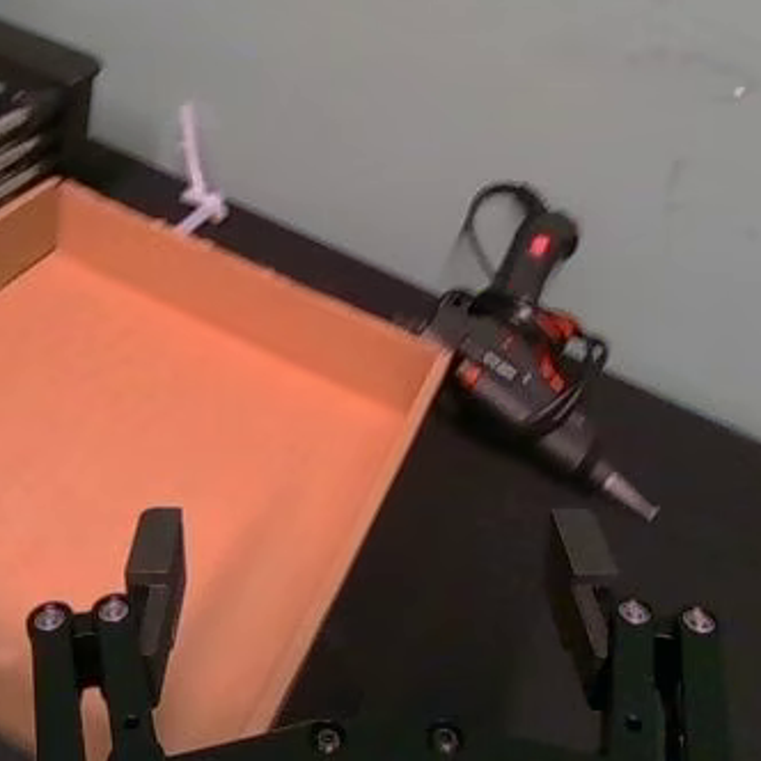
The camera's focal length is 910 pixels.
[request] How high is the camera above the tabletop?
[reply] 27.1 cm
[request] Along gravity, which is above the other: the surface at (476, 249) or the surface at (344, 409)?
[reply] The surface at (476, 249)
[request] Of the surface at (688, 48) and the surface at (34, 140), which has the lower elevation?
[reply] The surface at (34, 140)
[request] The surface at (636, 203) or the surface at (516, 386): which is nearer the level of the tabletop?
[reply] The surface at (516, 386)
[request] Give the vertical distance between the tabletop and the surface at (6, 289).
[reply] 0.0 cm
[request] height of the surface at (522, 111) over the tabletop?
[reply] 10.5 cm
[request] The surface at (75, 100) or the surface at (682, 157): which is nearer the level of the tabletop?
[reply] The surface at (75, 100)
